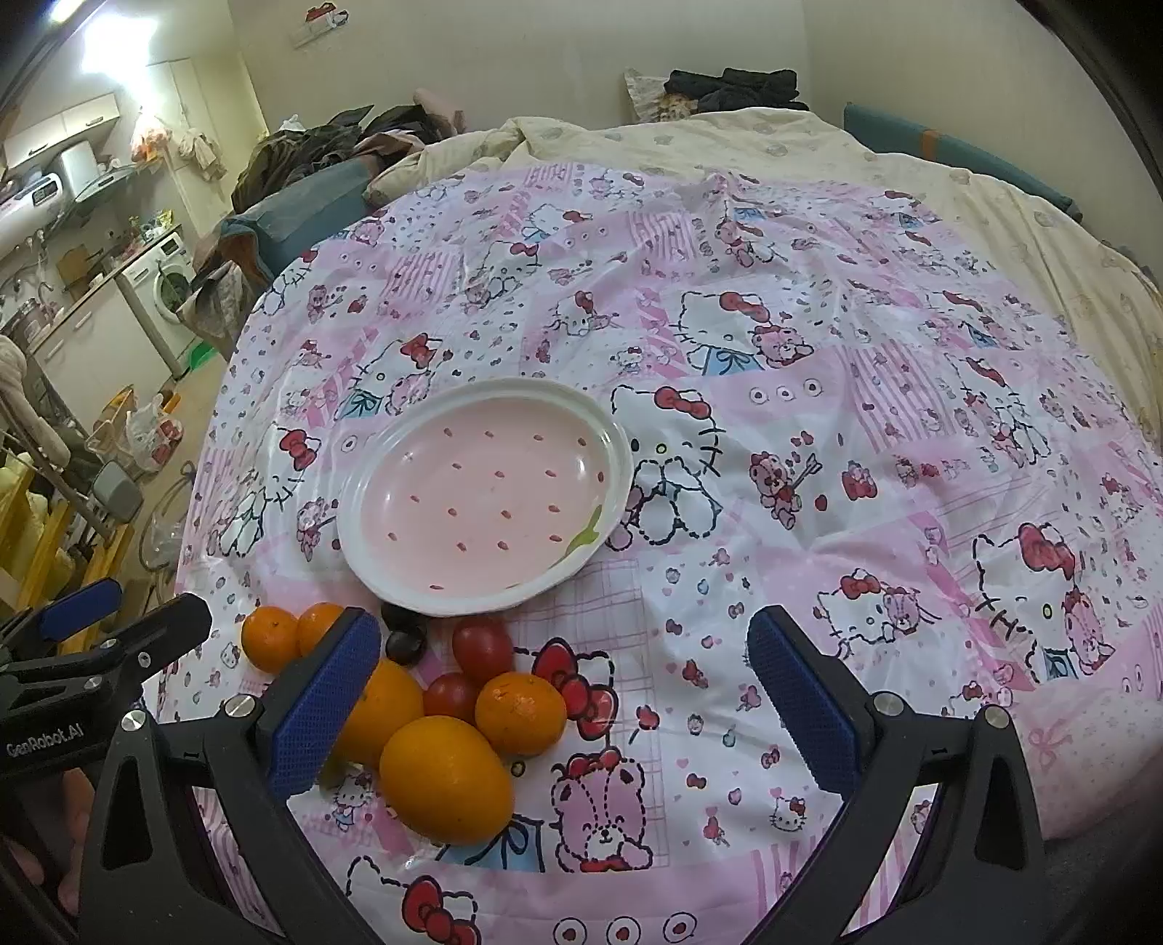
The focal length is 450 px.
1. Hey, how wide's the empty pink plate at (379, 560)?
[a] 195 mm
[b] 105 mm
a
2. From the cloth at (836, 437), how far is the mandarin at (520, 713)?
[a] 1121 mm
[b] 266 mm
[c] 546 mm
b
